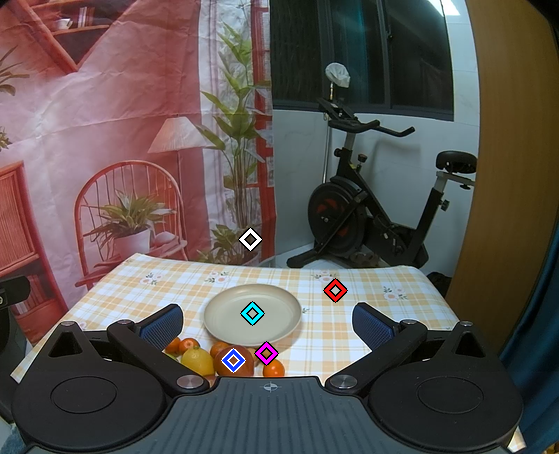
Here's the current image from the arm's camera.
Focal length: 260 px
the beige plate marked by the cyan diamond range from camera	53 cm.
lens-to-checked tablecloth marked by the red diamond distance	60 cm.
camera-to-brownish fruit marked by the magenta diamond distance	41 cm.
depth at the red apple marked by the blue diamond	35 cm.
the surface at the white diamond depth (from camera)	124 cm.
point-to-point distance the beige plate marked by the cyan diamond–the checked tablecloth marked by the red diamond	21 cm.
